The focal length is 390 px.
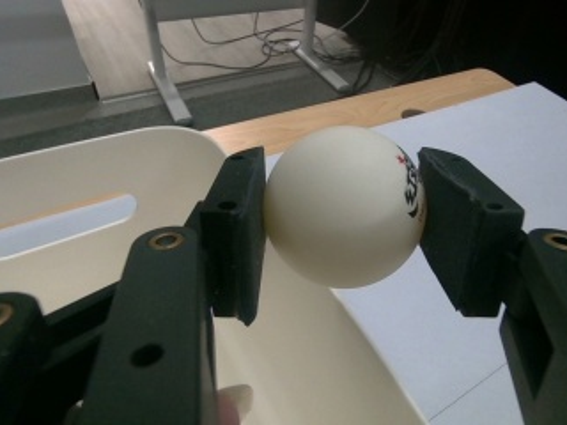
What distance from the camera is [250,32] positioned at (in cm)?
232.1

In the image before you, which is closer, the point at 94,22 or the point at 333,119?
the point at 333,119

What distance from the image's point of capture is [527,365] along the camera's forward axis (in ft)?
0.220

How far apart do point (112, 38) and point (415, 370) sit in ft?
7.857

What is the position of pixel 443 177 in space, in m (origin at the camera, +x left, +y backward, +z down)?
(-0.040, -0.092, -0.009)

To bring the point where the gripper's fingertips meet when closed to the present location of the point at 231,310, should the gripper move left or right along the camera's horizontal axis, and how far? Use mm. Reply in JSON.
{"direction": "left", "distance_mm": 26}

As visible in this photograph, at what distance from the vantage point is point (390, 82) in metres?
1.989

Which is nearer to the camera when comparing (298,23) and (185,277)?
(185,277)

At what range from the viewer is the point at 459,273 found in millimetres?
85

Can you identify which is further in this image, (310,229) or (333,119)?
(333,119)

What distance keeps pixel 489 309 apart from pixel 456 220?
2.2 cm

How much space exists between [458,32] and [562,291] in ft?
5.607

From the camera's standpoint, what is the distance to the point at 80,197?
0.226m

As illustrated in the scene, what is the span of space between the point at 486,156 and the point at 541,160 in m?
0.077

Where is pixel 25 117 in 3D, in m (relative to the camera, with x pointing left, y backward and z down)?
(1.016, -1.607, -0.377)

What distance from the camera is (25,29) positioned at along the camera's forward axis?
1.461 metres

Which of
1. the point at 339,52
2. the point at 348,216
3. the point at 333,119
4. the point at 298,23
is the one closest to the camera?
the point at 348,216

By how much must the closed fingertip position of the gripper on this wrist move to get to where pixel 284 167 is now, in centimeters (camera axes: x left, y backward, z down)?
(1.4, 0.4, -0.7)

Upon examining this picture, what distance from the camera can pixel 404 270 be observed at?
340 mm

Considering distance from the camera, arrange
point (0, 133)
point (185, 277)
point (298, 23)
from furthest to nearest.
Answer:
point (298, 23)
point (0, 133)
point (185, 277)

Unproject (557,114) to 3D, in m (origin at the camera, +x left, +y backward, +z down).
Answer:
(-0.421, -0.553, -0.152)

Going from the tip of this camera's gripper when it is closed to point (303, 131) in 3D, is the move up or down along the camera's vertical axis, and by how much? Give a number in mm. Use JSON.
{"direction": "up", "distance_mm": 104}

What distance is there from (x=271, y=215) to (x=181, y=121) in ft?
5.232

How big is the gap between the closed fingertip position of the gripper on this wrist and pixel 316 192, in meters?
0.014

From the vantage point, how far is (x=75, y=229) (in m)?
0.350

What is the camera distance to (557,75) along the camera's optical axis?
121.0 cm

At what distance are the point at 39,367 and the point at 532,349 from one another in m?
0.086
